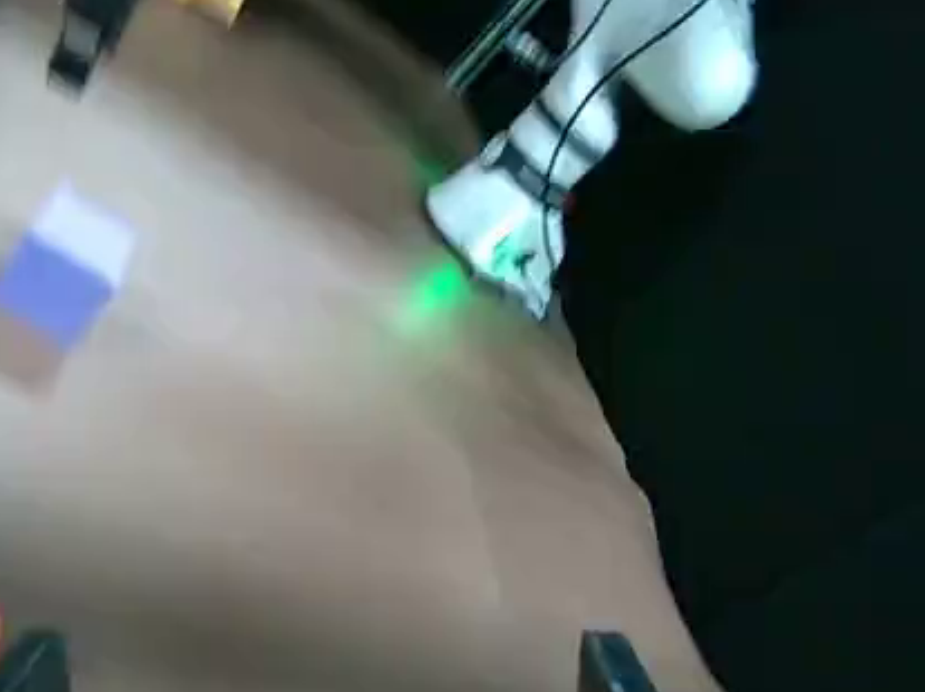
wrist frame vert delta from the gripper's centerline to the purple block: 5 centimeters up.
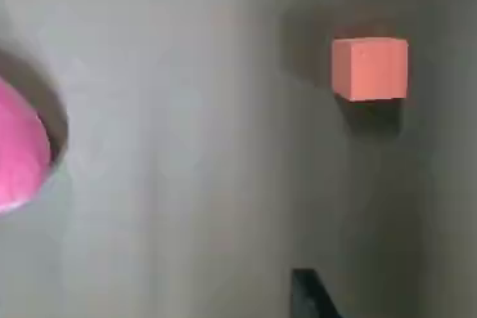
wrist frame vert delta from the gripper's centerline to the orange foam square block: 6 centimeters up.
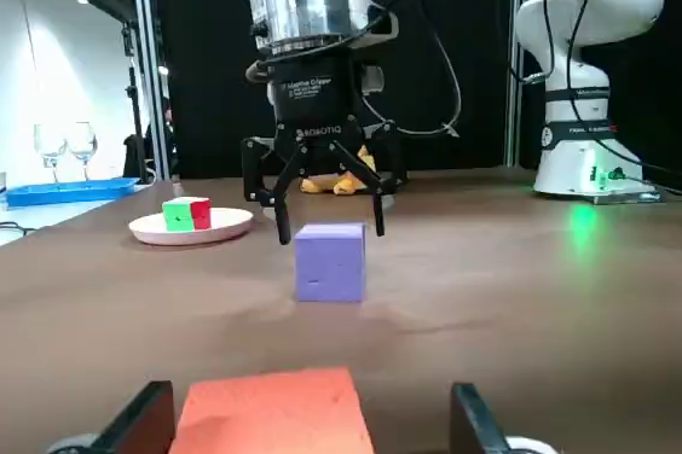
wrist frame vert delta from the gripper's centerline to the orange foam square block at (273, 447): 1 centimeter down.
